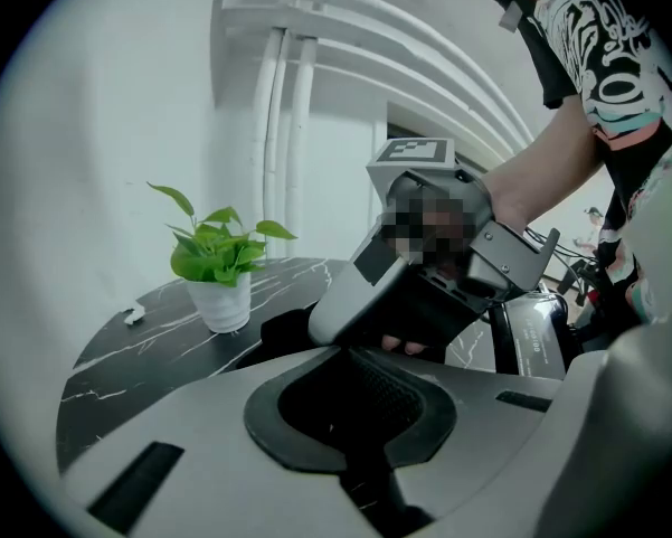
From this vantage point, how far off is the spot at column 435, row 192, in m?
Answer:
The depth is 0.099 m.
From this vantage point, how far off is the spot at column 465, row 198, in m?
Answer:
The depth is 0.092 m.
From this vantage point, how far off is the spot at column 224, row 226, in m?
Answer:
The depth is 0.256 m.
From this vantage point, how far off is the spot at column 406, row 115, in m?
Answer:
The depth is 1.055 m.
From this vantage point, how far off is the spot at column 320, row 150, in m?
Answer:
The depth is 0.898 m.
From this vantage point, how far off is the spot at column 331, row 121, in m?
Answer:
The depth is 0.862 m.
